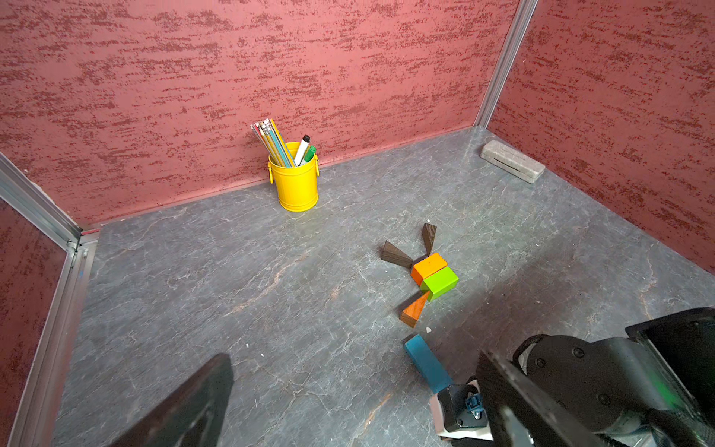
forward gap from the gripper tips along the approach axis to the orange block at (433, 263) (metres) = 0.323
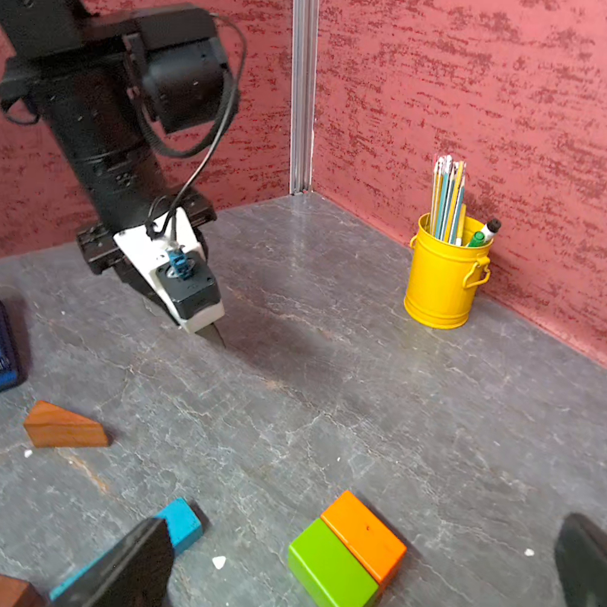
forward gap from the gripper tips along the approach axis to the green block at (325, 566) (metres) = 0.111
